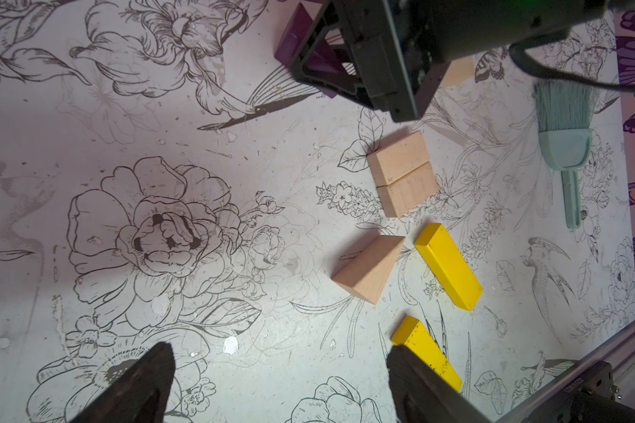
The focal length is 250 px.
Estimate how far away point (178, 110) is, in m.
0.173
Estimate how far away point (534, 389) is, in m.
0.327
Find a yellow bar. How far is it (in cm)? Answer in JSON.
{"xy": [436, 246], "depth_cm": 24.2}
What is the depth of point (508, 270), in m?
0.309
